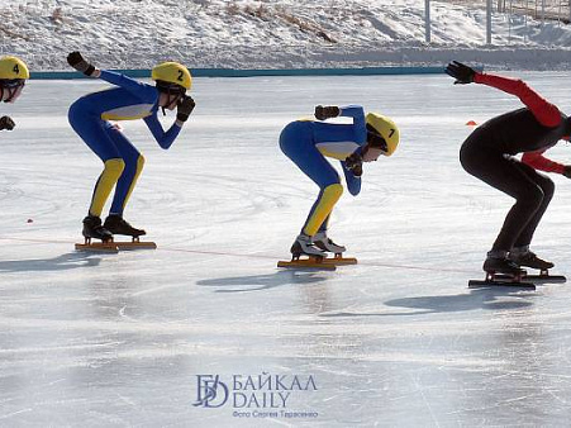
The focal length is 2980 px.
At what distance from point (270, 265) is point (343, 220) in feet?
11.4

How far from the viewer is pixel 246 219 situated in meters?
19.4

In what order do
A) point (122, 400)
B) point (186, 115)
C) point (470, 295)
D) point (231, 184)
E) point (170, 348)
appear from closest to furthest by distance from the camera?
point (122, 400), point (170, 348), point (470, 295), point (186, 115), point (231, 184)

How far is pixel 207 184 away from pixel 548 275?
930 cm

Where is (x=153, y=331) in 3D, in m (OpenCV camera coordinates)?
(-0.52, 0.46, 11.80)

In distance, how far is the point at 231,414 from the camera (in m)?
8.87

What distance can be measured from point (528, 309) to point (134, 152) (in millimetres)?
5158

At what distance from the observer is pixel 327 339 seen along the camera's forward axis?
37.6ft

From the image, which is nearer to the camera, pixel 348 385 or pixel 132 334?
pixel 348 385

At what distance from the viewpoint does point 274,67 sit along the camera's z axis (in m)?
76.6

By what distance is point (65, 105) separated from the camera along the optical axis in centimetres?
4584

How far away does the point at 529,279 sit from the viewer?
47.2ft

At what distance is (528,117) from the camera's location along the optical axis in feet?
46.6

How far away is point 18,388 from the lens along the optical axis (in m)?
9.55

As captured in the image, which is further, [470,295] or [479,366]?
[470,295]

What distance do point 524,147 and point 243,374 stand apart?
4.48 metres

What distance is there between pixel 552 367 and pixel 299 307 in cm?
302

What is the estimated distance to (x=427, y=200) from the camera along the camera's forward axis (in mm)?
21574

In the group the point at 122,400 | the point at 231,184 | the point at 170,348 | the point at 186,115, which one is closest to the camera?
the point at 122,400

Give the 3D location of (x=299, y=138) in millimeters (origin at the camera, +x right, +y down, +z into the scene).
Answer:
(74, -400, 15838)

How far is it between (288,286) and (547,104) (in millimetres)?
1557

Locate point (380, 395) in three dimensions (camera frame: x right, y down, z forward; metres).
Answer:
(0.30, 0.57, 9.37)
